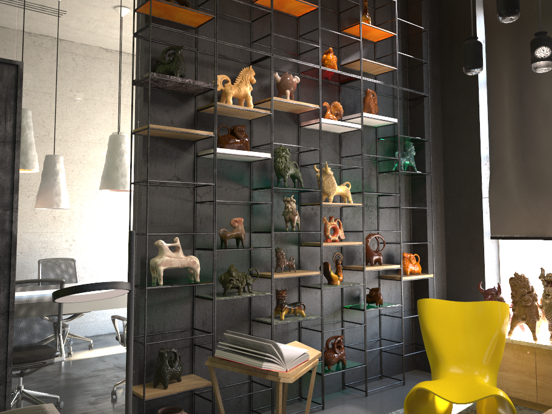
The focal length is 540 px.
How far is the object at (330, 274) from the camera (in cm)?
451.8
